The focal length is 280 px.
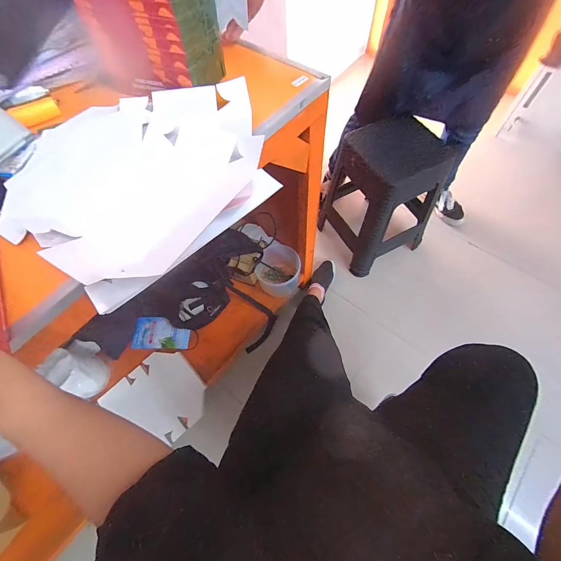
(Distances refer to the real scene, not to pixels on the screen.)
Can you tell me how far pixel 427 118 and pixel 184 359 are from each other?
123.6 centimetres

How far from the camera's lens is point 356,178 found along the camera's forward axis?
3.521 ft

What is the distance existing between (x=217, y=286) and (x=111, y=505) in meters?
0.85

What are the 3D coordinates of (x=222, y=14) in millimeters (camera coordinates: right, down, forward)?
(-97, -443, 474)

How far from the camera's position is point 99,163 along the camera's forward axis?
45.3 centimetres

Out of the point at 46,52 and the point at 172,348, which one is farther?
the point at 172,348

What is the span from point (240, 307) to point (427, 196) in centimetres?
89.7

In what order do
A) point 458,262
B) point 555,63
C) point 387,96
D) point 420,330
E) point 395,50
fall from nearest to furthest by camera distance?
point 555,63
point 395,50
point 387,96
point 420,330
point 458,262

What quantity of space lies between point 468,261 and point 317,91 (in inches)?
51.05

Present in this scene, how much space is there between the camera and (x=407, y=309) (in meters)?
1.22

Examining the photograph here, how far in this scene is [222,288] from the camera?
1098 mm

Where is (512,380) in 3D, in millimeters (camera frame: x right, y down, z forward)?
(445, 192, 546)

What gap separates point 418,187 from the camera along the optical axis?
3.896ft

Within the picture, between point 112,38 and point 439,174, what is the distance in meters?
1.10

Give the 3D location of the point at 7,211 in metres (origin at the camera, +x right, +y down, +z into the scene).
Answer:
(-0.390, -0.099, 0.407)

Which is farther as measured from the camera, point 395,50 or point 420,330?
point 420,330

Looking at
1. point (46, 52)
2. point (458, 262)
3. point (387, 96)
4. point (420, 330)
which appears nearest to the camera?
point (46, 52)

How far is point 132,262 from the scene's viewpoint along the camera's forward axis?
0.32 metres

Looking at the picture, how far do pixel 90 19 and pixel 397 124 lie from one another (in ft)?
3.23

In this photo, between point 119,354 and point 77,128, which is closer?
point 77,128

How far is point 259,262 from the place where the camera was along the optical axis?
1.03 m

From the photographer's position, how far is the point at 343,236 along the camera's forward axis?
1270mm

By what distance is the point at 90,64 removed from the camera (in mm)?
555
